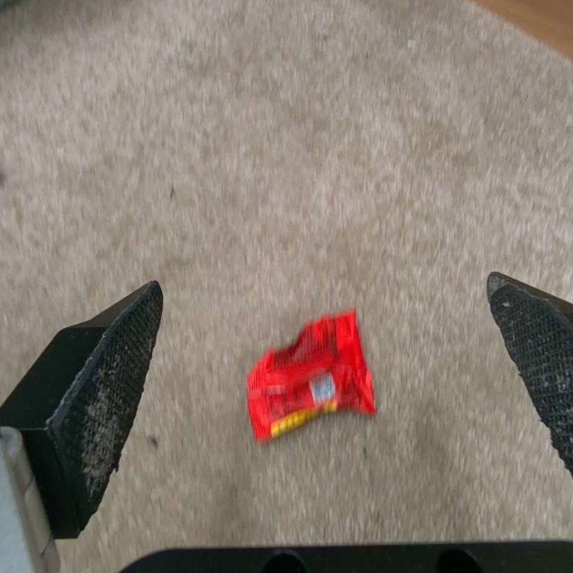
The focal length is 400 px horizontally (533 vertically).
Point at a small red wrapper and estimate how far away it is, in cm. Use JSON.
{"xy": [299, 381], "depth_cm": 22.1}
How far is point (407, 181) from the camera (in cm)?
31.2
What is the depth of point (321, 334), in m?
0.235
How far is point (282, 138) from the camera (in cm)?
31.8
